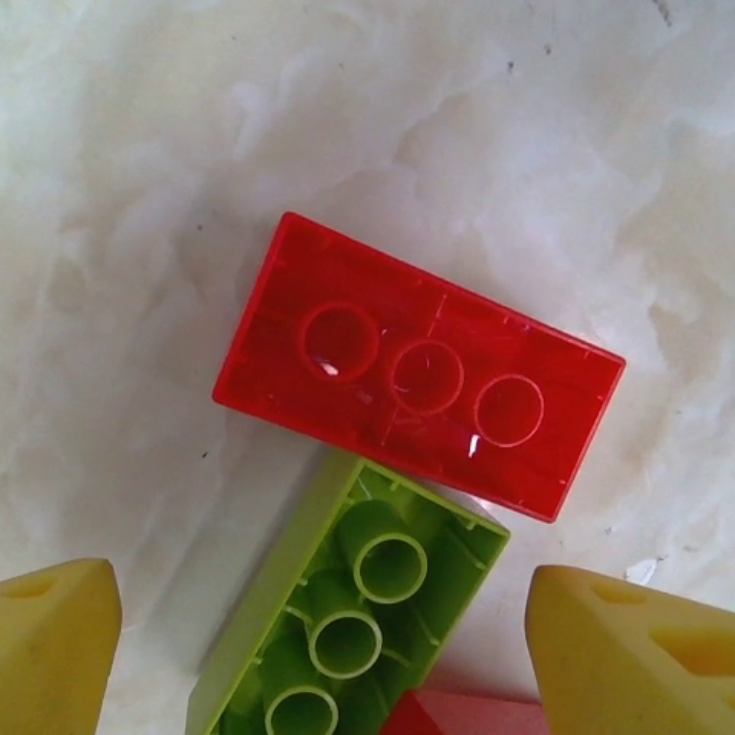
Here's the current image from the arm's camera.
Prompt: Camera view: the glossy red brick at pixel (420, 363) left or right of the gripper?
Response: right

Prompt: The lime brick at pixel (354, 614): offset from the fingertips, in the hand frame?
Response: right: 0.005 m; down: 0.013 m; forward: 0.007 m

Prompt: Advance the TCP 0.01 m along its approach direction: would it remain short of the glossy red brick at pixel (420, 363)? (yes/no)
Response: yes

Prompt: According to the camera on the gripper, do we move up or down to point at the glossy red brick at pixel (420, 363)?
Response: up

